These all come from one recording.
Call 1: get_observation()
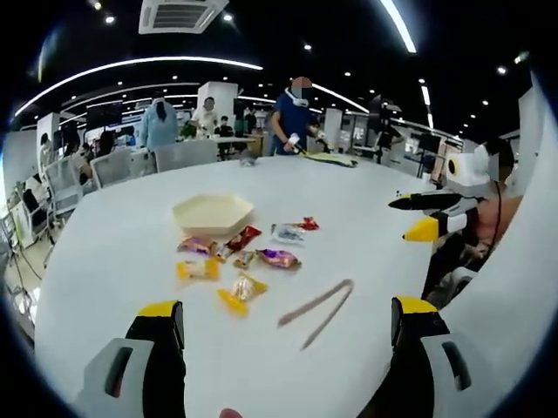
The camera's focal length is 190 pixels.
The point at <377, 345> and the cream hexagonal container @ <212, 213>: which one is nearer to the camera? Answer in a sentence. It looks like the point at <377, 345> is nearer.
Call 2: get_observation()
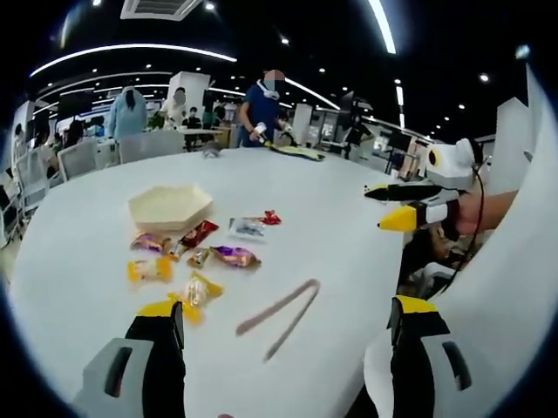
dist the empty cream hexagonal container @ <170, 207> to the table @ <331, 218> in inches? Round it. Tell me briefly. Straight line: 17 in.
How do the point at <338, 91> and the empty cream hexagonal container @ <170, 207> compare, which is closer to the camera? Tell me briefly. The empty cream hexagonal container @ <170, 207>, I think.
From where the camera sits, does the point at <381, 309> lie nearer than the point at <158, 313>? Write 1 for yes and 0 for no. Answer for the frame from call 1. 0
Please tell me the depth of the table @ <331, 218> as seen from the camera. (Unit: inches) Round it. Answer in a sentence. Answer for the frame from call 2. Its depth is about 20 in.
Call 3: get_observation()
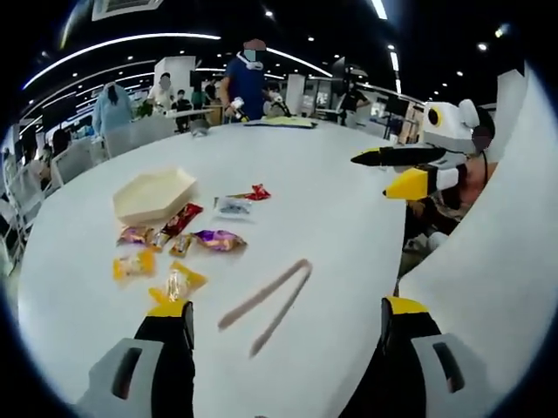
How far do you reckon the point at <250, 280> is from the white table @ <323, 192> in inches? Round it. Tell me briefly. Best guess: 11 in.
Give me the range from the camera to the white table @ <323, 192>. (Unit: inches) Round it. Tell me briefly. Around 17 in.
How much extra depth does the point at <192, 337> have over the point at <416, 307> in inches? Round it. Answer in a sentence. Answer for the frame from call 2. The point at <192, 337> sits 3 in further back.
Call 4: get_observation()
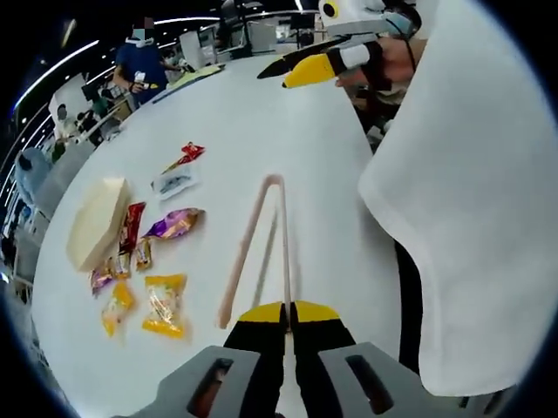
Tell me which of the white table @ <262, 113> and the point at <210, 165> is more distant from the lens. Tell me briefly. the white table @ <262, 113>
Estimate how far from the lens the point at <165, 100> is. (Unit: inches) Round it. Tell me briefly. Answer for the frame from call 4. Roughly 25 in.
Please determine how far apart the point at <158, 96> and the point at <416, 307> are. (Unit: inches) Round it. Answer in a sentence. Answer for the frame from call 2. I get 286 in.
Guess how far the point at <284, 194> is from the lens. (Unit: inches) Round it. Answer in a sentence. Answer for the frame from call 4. It's 9 in away.
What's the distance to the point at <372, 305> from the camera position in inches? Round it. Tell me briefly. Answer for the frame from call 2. Roughly 10 in.
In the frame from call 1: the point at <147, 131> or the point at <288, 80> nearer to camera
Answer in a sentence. Pretty sure it's the point at <147, 131>.
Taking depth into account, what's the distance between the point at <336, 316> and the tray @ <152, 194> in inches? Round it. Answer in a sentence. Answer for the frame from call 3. It's about 17 in.
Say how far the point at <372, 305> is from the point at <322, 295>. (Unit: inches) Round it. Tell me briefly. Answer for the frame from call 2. Roughly 3 in.
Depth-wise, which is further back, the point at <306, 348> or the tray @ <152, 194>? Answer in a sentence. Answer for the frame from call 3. The tray @ <152, 194> is further away.
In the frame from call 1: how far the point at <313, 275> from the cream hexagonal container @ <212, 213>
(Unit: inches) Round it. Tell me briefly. 12 in
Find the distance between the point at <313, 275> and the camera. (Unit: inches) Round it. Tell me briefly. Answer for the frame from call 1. 12 in.
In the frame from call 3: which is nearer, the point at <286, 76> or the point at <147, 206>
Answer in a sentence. The point at <147, 206> is closer to the camera.
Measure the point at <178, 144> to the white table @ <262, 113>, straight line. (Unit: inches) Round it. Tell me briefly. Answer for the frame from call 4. About 8 in, straight-line.
